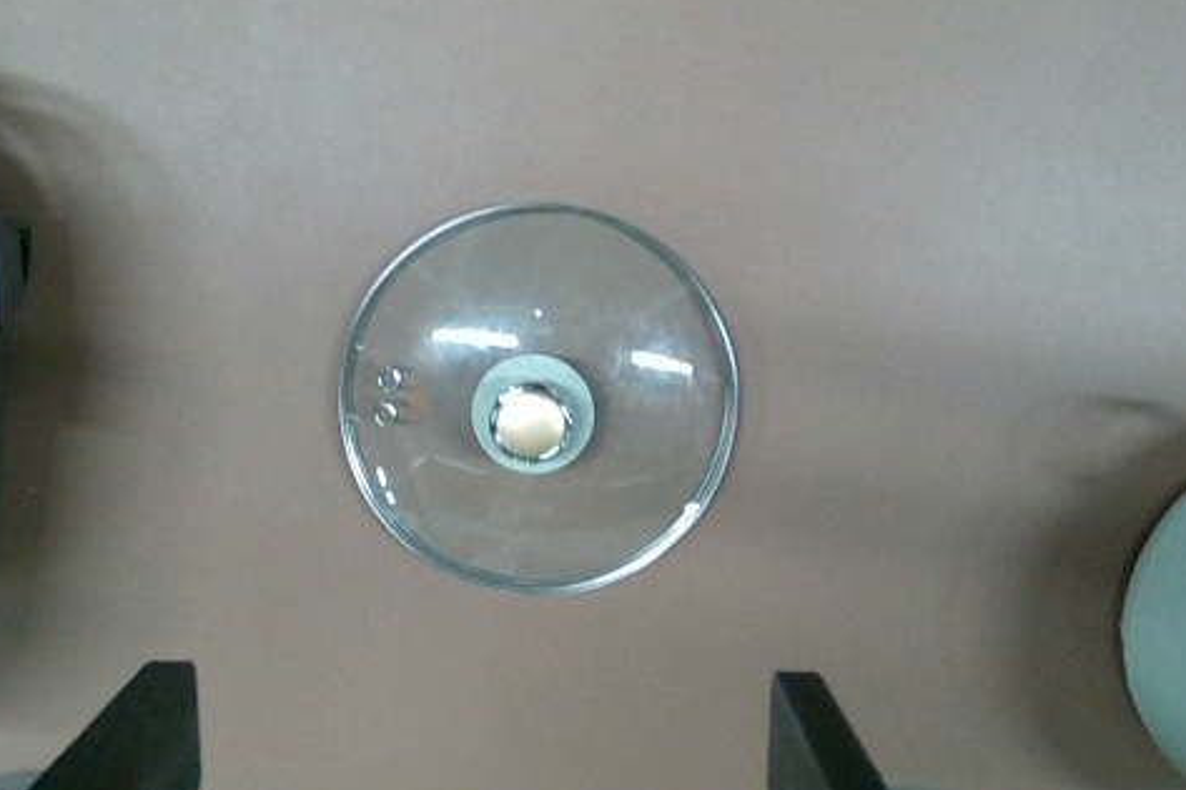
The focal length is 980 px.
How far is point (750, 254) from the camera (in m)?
0.58
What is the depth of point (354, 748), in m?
0.63
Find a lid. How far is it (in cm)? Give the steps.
Location: (542, 384)
Opposite edges: (342, 397), (735, 397)
Size in pixels = 735 − 342 = 393 px
Actual size ≈ 23.9 cm
Depth = focal length × actual size ÷ size in pixels = 980 × 23.9 ÷ 393 = 59.6 cm
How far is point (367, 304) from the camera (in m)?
0.58
